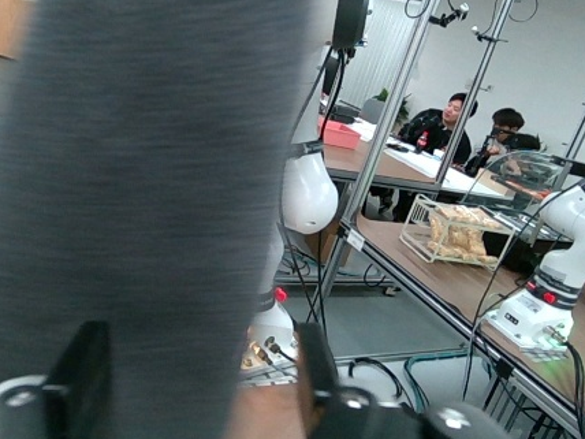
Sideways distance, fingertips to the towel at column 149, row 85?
For the towel at column 149, row 85: 0.5 in to the left.
